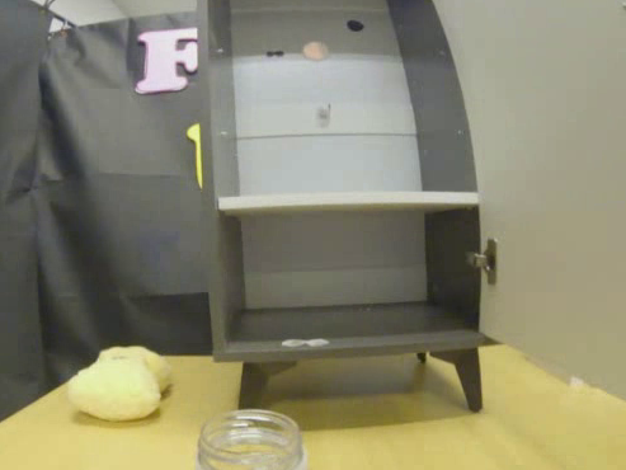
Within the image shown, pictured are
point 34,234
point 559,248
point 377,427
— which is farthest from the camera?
point 34,234

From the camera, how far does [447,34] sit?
1.717 ft

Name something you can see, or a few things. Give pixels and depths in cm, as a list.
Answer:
- cabinet [337, 142]: 77.9 cm
- counter [547, 459]: 35.5 cm

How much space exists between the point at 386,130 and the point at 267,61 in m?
0.29

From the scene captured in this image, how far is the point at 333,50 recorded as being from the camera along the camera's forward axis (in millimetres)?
790

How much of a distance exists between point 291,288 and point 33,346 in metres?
0.80

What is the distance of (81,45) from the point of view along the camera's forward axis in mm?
1213

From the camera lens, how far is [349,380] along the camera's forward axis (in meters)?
0.66

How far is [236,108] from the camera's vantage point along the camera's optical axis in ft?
2.52

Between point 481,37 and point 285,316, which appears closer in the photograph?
point 481,37

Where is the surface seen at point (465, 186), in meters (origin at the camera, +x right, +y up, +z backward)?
(0.234, 0.089, -0.588)

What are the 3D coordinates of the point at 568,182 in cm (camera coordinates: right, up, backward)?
(24.1, 6.4, -32.4)

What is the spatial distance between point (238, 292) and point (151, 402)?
0.24m

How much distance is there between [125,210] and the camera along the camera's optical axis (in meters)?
1.09

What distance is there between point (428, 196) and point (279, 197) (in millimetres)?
183

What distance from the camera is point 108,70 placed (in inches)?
47.88

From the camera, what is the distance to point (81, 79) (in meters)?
1.18

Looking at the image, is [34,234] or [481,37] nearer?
[481,37]
